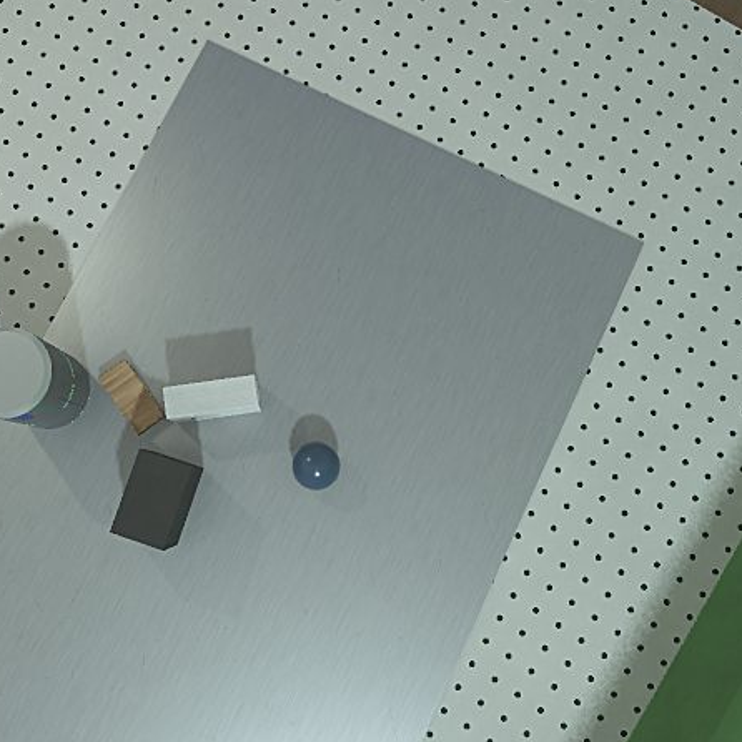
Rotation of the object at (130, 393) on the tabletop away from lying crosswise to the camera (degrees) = 53°
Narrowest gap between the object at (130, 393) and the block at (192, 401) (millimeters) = 7 millimetres
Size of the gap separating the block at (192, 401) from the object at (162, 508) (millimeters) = 28 millimetres
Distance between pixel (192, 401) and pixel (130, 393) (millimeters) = 70 millimetres
